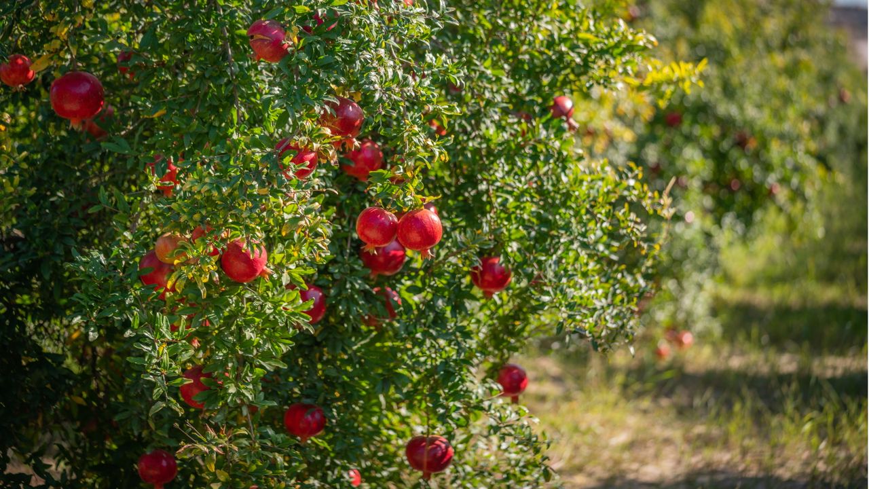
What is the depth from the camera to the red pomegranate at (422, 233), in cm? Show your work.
Edges: (399, 218), (440, 241)
Actual size across the view ≈ 9.5 cm
Size in the image = √((440 - 399)² + (241 - 218)²) = 47 px
Focal length ≈ 2240 px
Depth = focal length × actual size / size in the image = 2240 × 9.5 / 47 = 452.8 cm
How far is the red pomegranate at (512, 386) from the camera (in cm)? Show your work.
Edges: (520, 366), (503, 396)
Actual size across the view ≈ 8.0 cm
Size in the image = √((520 - 503)² + (396 - 366)²) = 34 px
Depth = focal length × actual size / size in the image = 2240 × 8.0 / 34 = 527.1 cm
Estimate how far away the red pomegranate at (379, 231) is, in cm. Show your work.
Edges: (371, 206), (371, 250)
Actual size across the view ≈ 9.1 cm
Size in the image = 250 - 206 = 44 px
Depth = focal length × actual size / size in the image = 2240 × 9.1 / 44 = 463.3 cm
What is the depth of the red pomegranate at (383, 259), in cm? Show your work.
Edges: (360, 256), (406, 256)
Actual size across the view ≈ 10.0 cm
Size in the image = 406 - 360 = 46 px
Depth = focal length × actual size / size in the image = 2240 × 10.0 / 46 = 487.0 cm
